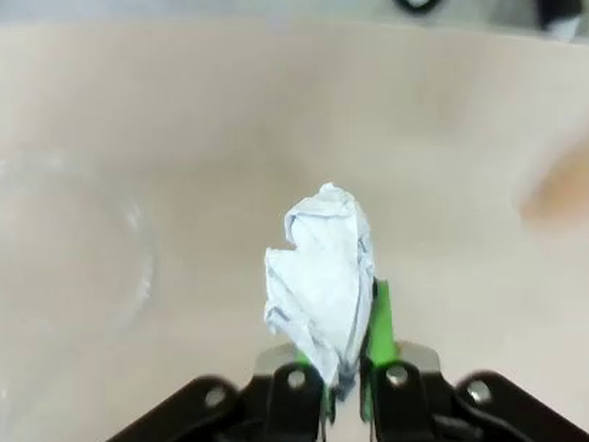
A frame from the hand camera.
Input: Distance of the spot at pixel (551, 95) from the lens? [cm]
Output: 18.3
Input: How far does the spot at pixel (419, 381) lie from the point of view of this shot? [cm]
Output: 10.6
Input: At what distance from the camera does the spot at pixel (156, 205) appear? [cm]
Output: 20.9
Input: What's the distance from my viewpoint to the spot at pixel (0, 156)? [cm]
Output: 20.5
Input: What's the camera's distance to the spot at pixel (532, 23)? [cm]
Output: 92.0
Input: Estimate the distance that separates the spot at pixel (419, 381) and the spot at pixel (156, 205). [cm]
Output: 13.9
Input: Depth of the spot at pixel (528, 182) from the viewer? [cm]
Output: 19.7
